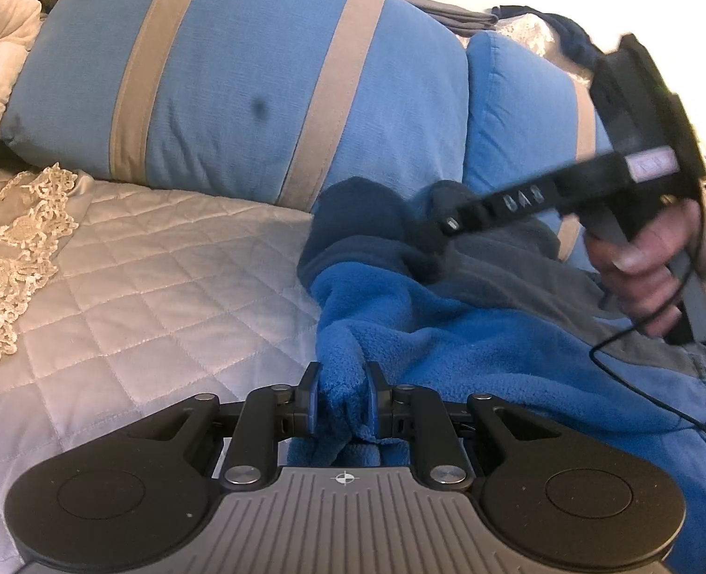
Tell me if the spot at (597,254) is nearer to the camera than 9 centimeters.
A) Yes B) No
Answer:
B
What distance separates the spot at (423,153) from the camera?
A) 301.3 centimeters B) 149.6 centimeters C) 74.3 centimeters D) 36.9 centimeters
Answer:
D
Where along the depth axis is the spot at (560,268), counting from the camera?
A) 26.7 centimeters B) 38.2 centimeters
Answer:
B
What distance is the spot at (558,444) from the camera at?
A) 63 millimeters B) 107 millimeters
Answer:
A
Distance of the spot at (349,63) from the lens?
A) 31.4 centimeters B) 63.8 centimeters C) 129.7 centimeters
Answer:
A
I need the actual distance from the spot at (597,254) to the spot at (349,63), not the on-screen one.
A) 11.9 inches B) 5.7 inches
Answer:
A
